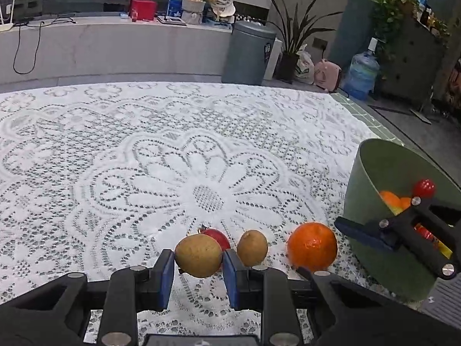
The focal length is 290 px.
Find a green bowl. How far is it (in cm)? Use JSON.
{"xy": [384, 165], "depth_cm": 30.1}
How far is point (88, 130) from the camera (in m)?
0.329
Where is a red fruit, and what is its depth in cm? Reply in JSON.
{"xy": [425, 189], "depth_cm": 27.4}
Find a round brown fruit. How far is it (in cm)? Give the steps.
Position in the image: (199, 251)
Edges: (189, 273), (208, 236)
Size in pixels = √((208 − 189)² + (273 − 236)²) = 42 px
Real size ≈ 2.3 cm
Distance = focal length × real size / size in pixels = 290 × 2.3 / 42 = 15.9 cm
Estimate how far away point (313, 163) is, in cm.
36.9
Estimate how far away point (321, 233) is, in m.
0.217
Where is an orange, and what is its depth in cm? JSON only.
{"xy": [311, 244], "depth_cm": 21.3}
